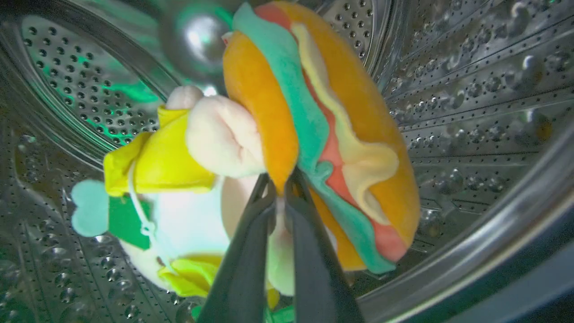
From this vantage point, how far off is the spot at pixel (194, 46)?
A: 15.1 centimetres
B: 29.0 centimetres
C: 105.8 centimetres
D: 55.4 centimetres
B: 29.0 centimetres
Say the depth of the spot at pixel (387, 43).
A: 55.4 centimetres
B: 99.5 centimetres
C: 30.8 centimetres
C: 30.8 centimetres
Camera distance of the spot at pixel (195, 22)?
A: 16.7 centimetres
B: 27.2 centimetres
B: 27.2 centimetres
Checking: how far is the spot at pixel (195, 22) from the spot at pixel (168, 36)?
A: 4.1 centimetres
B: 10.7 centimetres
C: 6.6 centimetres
A: 4.1 centimetres
